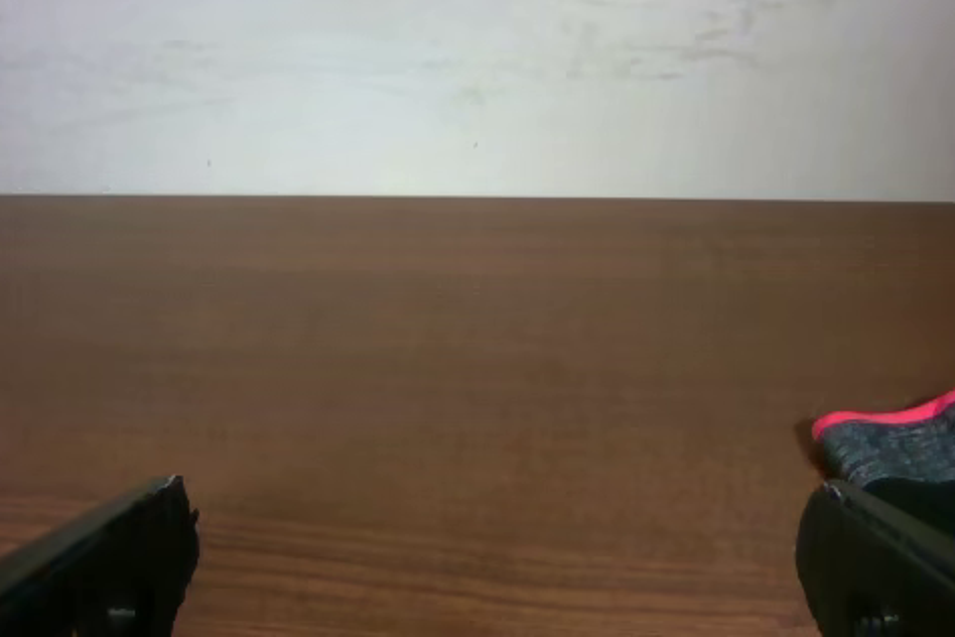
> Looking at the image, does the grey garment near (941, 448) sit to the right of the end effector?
Yes.
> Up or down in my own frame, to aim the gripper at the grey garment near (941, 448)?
Down.
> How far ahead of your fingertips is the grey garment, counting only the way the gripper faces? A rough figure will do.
~0.18 m.
